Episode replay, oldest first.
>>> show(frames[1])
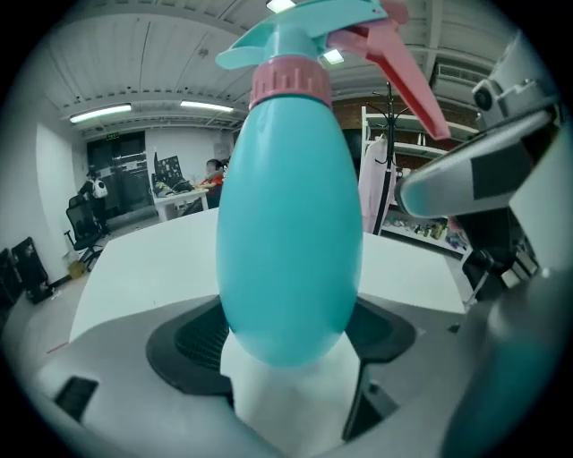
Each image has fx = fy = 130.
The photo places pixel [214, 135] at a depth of 405.8 cm.
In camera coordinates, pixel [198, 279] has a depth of 19.1 cm.
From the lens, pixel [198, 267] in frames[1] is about 21.6 cm away.
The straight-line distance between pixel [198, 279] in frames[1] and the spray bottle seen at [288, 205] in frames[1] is 22.4 cm.
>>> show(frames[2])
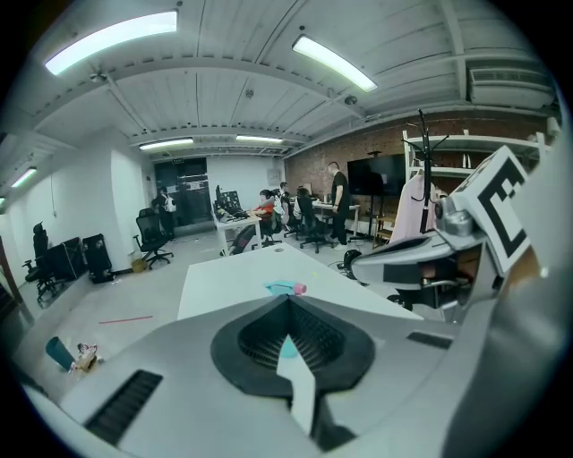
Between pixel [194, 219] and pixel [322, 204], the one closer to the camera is pixel [322, 204].
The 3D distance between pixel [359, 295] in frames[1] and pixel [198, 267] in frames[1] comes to 25.1 cm.
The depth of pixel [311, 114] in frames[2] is 255.6 cm.
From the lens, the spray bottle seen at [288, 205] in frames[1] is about 4.1 cm away.
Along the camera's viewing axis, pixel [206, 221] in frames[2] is 456.1 cm out.
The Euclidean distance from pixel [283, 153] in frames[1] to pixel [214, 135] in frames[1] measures 587.4 cm.
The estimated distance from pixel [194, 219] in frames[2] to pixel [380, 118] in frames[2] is 605.3 cm.
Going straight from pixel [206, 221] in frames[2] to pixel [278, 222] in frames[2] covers 340.4 cm.
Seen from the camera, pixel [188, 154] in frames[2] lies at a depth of 355.5 cm.
